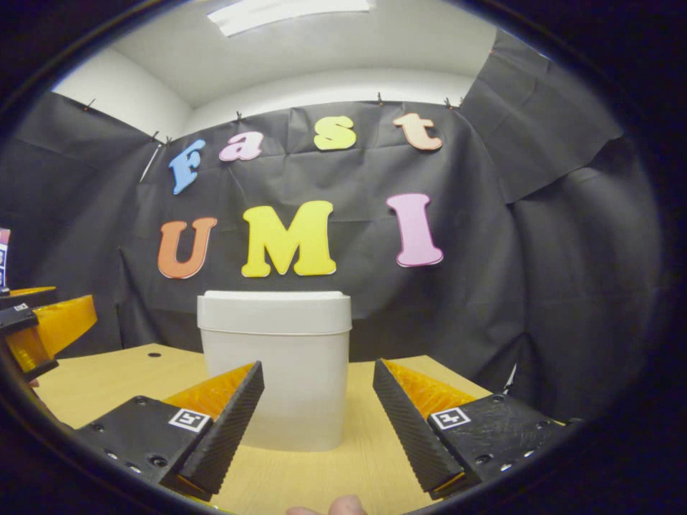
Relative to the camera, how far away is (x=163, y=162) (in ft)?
3.01

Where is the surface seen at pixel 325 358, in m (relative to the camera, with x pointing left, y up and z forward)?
(0.017, -0.122, 0.220)

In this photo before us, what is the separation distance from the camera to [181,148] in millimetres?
946

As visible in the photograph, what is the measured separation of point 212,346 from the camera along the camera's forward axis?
206mm

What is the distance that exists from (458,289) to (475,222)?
28.1cm

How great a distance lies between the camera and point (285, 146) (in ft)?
2.95

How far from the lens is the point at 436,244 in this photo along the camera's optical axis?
2.401 ft

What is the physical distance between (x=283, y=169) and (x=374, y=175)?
1.225 ft

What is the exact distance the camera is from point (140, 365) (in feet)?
1.40

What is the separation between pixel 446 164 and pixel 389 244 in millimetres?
449

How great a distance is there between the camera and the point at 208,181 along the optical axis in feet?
2.87

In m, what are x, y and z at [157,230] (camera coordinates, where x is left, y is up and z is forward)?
(0.870, 0.158, 0.804)

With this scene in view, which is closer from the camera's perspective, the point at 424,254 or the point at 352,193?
the point at 424,254

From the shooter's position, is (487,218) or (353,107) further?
(353,107)

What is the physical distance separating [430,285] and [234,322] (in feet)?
2.14

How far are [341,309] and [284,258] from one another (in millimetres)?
575

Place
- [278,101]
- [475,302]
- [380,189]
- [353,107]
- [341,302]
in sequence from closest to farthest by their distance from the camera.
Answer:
[341,302] < [475,302] < [380,189] < [353,107] < [278,101]

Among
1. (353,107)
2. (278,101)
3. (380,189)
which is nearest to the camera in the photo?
(380,189)

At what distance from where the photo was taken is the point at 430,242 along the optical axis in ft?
2.40

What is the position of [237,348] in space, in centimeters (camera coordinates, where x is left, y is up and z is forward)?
(11.3, -11.2, 20.8)

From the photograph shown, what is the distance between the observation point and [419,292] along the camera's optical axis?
2.362 feet

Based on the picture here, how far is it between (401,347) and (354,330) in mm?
182

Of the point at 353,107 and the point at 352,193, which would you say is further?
the point at 353,107
